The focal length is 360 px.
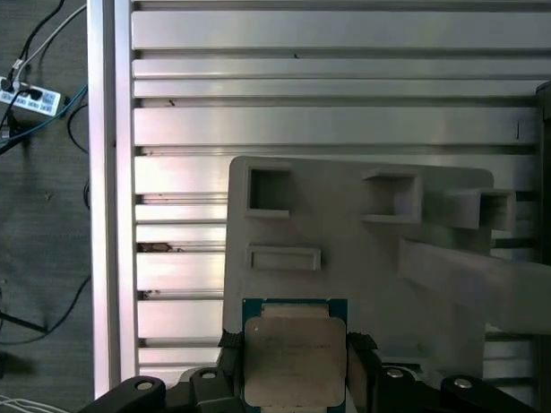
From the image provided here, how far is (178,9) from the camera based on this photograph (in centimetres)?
29.3

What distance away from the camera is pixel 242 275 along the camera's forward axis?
285 mm

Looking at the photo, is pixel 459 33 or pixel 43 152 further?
pixel 43 152

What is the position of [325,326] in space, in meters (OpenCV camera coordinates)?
(0.021, 0.051, 0.149)

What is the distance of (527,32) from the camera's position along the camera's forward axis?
0.298m

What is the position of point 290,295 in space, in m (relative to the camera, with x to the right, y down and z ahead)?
(0.012, 0.072, 0.286)

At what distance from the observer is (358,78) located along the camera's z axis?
297 millimetres

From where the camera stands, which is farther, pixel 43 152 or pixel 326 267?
pixel 43 152

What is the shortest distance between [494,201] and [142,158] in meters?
0.276

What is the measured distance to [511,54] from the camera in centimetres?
29.9

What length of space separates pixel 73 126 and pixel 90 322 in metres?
0.620

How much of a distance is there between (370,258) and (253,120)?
148 millimetres

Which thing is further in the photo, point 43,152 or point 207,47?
point 43,152

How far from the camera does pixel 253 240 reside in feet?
0.938

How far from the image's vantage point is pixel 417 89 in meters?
0.296

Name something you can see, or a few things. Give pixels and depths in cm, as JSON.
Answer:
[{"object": "cpu", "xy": [295, 358], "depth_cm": 14.7}, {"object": "table", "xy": [328, 125], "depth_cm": 29.4}, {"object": "tray", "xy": [364, 251], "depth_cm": 28.8}]

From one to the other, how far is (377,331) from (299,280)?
77 mm

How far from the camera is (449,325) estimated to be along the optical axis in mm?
291
